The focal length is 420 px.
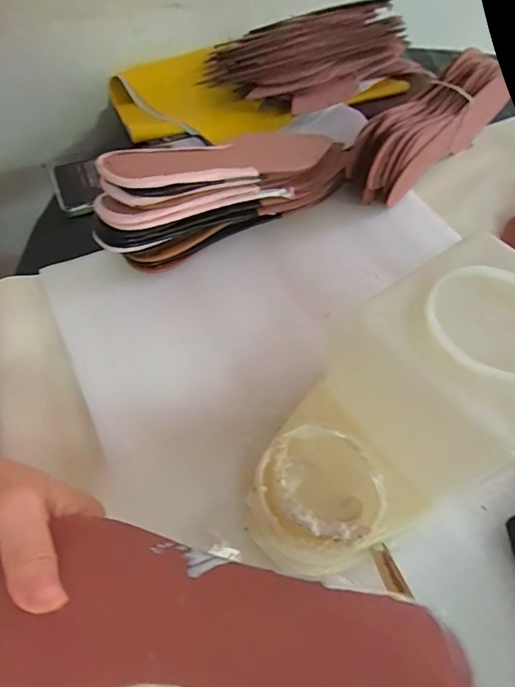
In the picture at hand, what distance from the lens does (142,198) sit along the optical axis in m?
0.30

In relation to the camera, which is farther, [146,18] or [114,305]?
[146,18]

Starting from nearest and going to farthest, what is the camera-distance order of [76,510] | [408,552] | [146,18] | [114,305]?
[76,510] → [408,552] → [114,305] → [146,18]

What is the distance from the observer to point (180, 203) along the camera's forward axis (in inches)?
12.89

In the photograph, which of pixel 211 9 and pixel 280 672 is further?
pixel 211 9

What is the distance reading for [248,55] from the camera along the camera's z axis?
0.47 meters

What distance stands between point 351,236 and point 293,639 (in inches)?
12.90

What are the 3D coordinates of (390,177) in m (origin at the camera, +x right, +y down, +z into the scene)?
(0.122, -0.153, 0.388)

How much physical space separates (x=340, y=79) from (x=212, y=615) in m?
0.56

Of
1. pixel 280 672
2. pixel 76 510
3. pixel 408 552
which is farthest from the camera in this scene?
pixel 408 552

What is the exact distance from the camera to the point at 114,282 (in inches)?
13.44

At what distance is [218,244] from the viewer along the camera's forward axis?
0.36 meters

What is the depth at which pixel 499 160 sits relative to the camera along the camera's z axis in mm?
507

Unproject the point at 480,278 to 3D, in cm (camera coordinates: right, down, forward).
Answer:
(11.7, -3.4, 22.1)

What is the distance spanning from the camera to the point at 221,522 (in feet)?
0.84

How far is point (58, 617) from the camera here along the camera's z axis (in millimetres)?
176

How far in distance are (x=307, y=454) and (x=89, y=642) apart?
14.0 cm

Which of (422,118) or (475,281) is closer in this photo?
(475,281)

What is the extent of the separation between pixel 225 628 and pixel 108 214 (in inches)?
10.80

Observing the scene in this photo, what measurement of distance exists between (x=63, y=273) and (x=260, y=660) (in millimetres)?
307

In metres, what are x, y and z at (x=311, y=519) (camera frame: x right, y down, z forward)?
(0.028, 0.091, 0.216)

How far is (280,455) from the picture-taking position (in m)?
0.23

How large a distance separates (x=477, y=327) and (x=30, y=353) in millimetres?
295
